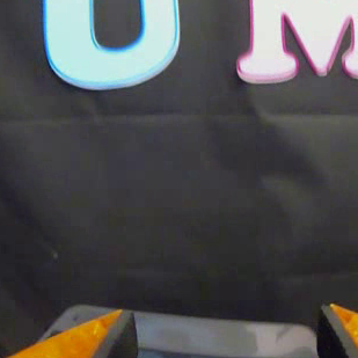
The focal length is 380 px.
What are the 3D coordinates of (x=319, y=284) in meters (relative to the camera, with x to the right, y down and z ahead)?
(0.308, 0.278, 0.786)

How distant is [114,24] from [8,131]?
1.150ft

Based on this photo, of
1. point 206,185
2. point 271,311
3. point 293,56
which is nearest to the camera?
point 293,56

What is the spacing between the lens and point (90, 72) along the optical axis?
71.7 centimetres

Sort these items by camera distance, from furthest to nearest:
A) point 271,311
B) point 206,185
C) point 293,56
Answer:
point 271,311, point 206,185, point 293,56

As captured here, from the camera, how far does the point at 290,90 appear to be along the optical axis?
2.203 feet

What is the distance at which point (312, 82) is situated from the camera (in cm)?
66.1

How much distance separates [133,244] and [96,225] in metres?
0.095

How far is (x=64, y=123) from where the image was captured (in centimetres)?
75.7

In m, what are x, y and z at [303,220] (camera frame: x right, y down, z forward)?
(0.251, 0.101, 0.744)

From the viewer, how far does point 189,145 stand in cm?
73.2

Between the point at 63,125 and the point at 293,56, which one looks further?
the point at 63,125

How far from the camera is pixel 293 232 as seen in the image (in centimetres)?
75.5

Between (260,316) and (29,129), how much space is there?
71.5 centimetres

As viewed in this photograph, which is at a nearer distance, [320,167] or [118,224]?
[320,167]

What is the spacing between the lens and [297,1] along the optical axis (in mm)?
618

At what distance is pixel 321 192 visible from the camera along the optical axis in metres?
0.721

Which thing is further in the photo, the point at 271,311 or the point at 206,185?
the point at 271,311

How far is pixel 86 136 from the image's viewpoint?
758mm

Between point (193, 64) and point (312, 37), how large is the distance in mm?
233

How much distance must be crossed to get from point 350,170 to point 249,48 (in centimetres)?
34.0

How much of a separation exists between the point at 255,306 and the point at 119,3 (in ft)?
2.647

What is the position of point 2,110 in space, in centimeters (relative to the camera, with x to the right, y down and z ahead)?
(-39.6, -16.6, 77.0)
